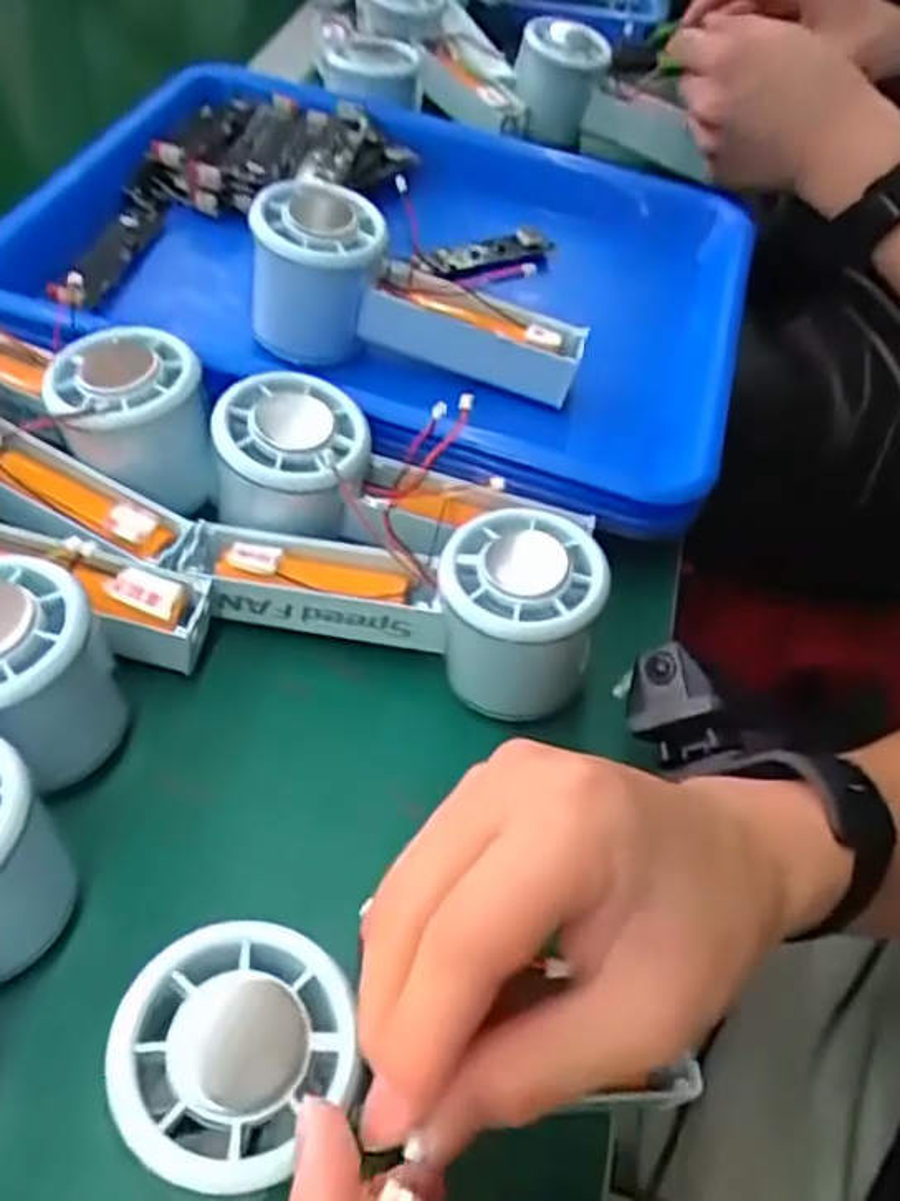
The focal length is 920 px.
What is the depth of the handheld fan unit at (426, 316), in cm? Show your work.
Edge pixels: (251, 276), (586, 331)
Actual size ≈ 14.5 cm
Apparent size = sqrt((586 - 251)^2 + (331 - 276)^2) = 339 px
Depth = focal length * actual size / apparent size = 920 * 14.5 / 339 = 39.4 cm
